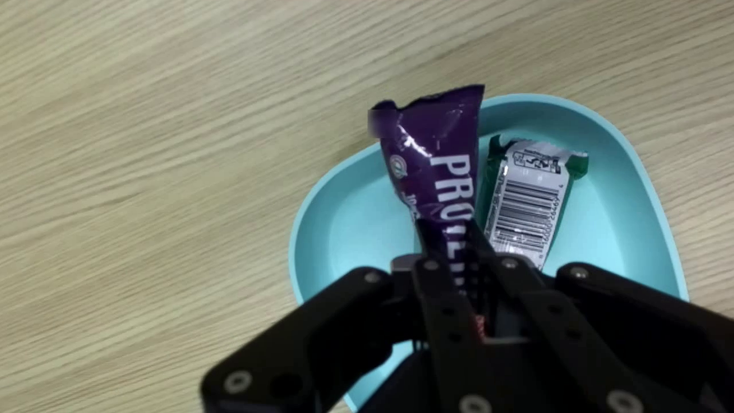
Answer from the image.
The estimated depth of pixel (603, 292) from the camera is 11 cm.
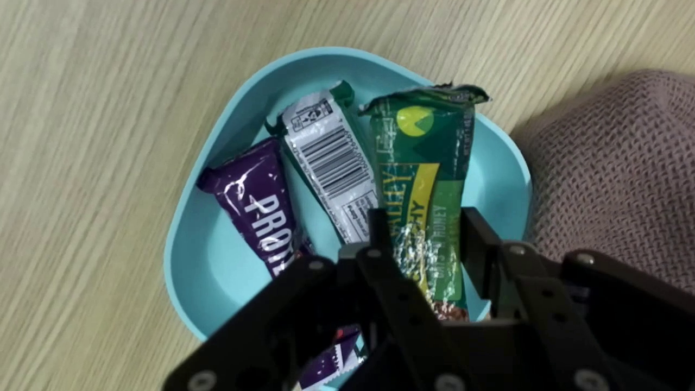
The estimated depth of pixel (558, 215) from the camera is 21 cm.
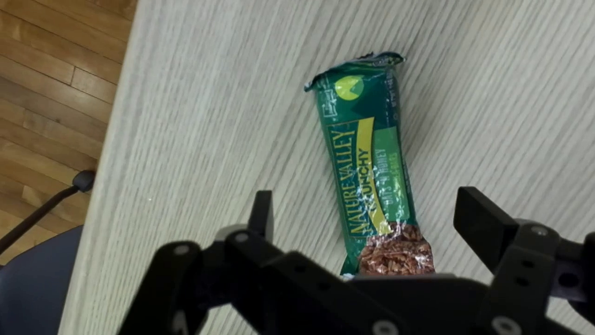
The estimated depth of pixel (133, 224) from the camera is 23 cm.
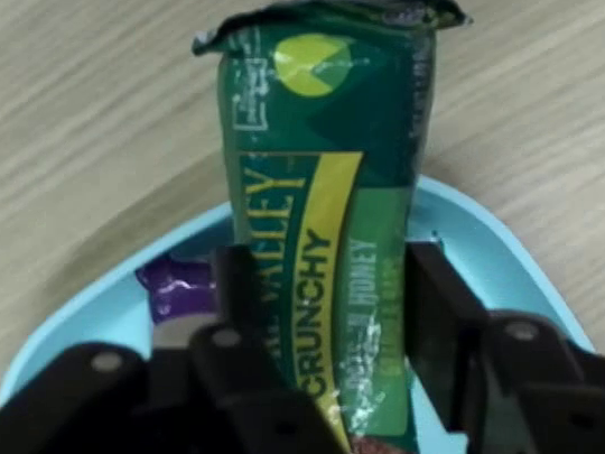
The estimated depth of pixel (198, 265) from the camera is 25 cm.
